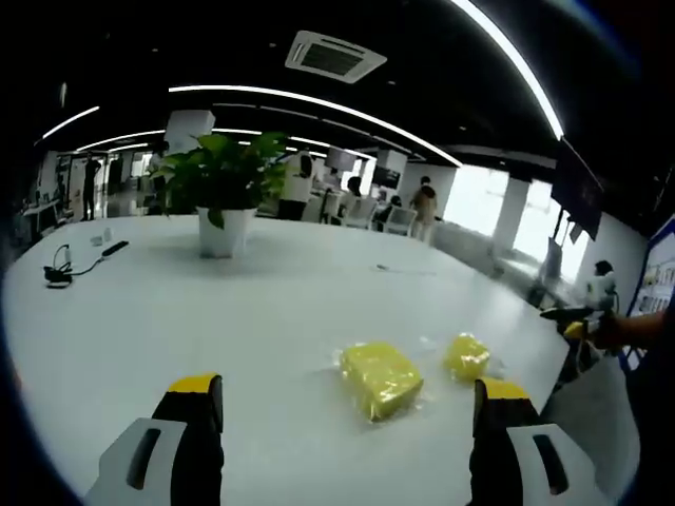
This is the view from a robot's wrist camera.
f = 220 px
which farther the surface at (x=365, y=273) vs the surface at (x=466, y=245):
surface at (x=466, y=245)
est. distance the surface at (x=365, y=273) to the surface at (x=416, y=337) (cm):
28.1
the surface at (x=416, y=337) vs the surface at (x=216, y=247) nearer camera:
surface at (x=416, y=337)
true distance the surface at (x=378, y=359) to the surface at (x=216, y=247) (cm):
46.0
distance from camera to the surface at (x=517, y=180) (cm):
355.1
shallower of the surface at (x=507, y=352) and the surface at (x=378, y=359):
surface at (x=378, y=359)
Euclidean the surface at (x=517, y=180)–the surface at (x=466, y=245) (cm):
420.5
